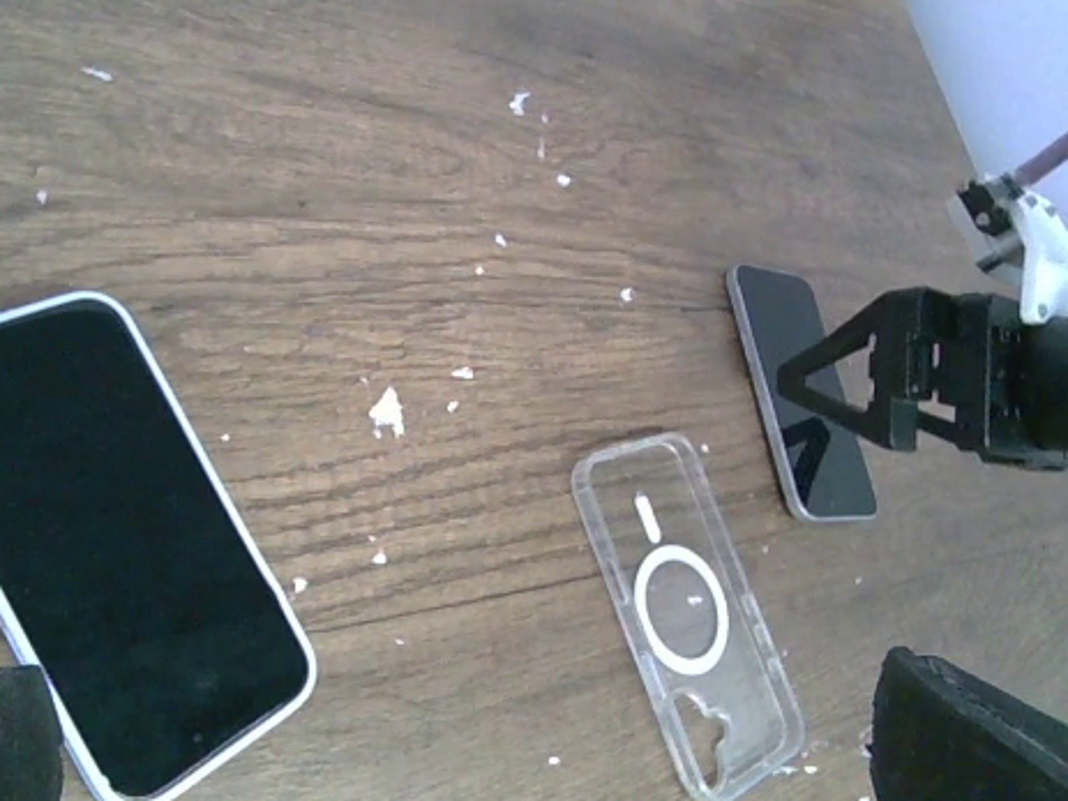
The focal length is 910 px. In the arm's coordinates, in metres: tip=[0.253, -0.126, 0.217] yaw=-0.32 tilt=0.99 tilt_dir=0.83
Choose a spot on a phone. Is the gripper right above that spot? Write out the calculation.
Phone: at (72, 483)
Spot straight below the gripper: (90, 773)
Error right in the picture ≈ -0.018 m
Error up in the picture ≈ 0.080 m
Picture right, in the arm's axes = (cos(yaw), sin(yaw)) = (cos(-0.32), sin(-0.32)) = (0.949, -0.315)
Picture up, in the arm's axes = (-sin(yaw), cos(yaw)) = (0.315, 0.949)
Move = error right · picture right + error up · picture up = -0.018 · (0.949, -0.315) + 0.080 · (0.315, 0.949) = (0.008, 0.082) m
New position = tip + move = (0.253, -0.126) + (0.008, 0.082) = (0.261, -0.044) m
Length of the move = √(0.008² + 0.082²) = 0.082 m
Lined up (within 0.02 m)? 0.082 ≥ 0.02, so no
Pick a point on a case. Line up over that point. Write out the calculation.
Case: at (688, 610)
Spot straight below the gripper: (90, 773)
Error right in the picture ≈ 0.247 m
Error up in the picture ≈ 0.070 m
Picture right, in the arm's axes = (cos(yaw), sin(yaw)) = (cos(-0.32), sin(-0.32)) = (0.949, -0.315)
Picture up, in the arm's axes = (-sin(yaw), cos(yaw)) = (0.315, 0.949)
Move = error right · picture right + error up · picture up = 0.247 · (0.949, -0.315) + 0.070 · (0.315, 0.949) = (0.256, -0.011) m
New position = tip + move = (0.253, -0.126) + (0.256, -0.011) = (0.509, -0.137) m
Length of the move = √(0.256² + (-0.011)²) = 0.256 m
Already lined up (within 0.02 m)? 0.256 ≥ 0.02, so no
